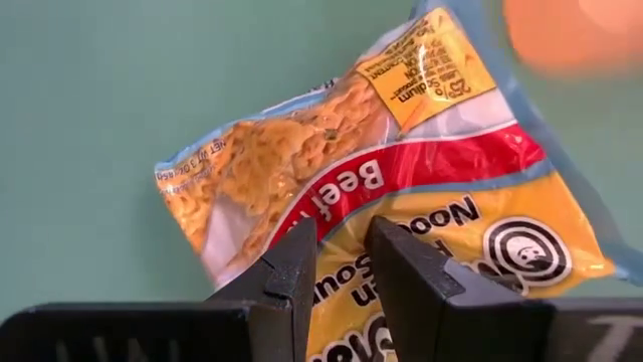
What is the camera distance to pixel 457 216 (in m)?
0.095

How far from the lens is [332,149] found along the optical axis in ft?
0.328

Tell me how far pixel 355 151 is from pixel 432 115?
2.5 cm

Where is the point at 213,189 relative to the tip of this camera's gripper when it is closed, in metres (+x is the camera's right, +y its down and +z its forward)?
(-0.046, -0.016, 0.001)

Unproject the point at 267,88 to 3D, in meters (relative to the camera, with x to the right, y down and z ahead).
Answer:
(-0.019, -0.035, 0.121)

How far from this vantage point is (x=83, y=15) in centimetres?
12.8

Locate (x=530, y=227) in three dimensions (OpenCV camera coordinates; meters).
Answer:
(0.060, 0.013, 0.093)

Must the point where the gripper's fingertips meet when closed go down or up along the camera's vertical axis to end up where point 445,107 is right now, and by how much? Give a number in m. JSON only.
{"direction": "up", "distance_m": 0.041}

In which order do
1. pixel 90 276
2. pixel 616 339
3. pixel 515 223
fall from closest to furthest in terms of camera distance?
1. pixel 616 339
2. pixel 515 223
3. pixel 90 276

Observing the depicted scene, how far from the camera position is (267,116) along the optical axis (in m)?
0.113

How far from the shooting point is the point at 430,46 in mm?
101

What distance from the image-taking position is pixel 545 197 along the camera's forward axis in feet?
0.308

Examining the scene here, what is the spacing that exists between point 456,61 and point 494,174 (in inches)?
1.41

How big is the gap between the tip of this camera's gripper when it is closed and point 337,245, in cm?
1.1

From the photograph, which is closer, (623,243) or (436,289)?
(436,289)

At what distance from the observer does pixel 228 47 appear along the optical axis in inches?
4.84

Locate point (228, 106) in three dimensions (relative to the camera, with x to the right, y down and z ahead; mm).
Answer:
(-34, -28, 121)

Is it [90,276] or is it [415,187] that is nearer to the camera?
[415,187]

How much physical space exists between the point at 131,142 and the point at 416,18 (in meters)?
0.112

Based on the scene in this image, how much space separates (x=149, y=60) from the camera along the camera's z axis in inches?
4.91

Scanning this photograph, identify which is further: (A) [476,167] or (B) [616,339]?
(A) [476,167]

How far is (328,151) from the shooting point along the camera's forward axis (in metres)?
0.100

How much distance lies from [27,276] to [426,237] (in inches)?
5.63

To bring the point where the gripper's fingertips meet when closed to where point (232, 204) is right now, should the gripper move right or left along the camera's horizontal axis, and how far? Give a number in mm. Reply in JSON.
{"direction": "left", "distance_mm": 39}

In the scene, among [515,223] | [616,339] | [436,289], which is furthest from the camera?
[515,223]

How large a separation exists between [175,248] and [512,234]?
0.362ft
